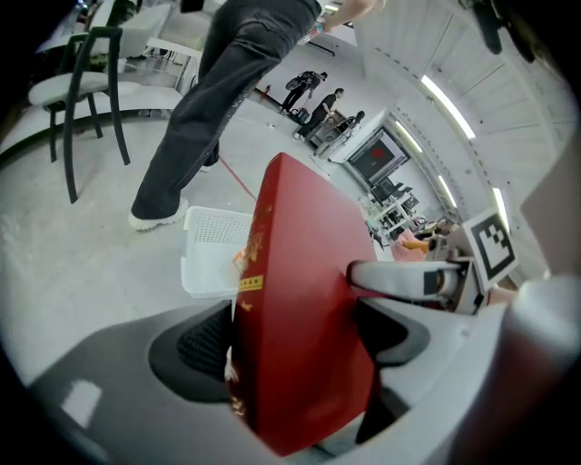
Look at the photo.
* **dist the surface at <398, 238> to the surface at <379, 136> (meters):** 5.7
* **the surface at <368, 278> depth (meters):** 0.1
* **deeper object, the surface at <398, 238> vs the surface at <382, 235>:** surface at <382, 235>
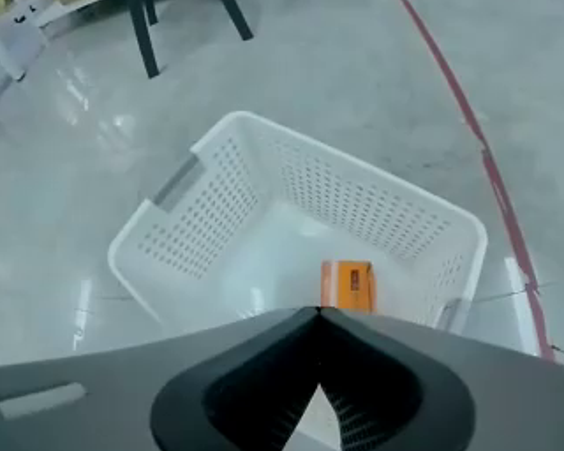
* **dist the surface at <402, 251> to the surface at <256, 162> (meters):** 0.3
* **the surface at <402, 251> depth (meters):** 0.4
* **deeper object, the surface at <256, 162> vs the surface at <563, 90>:** surface at <563, 90>
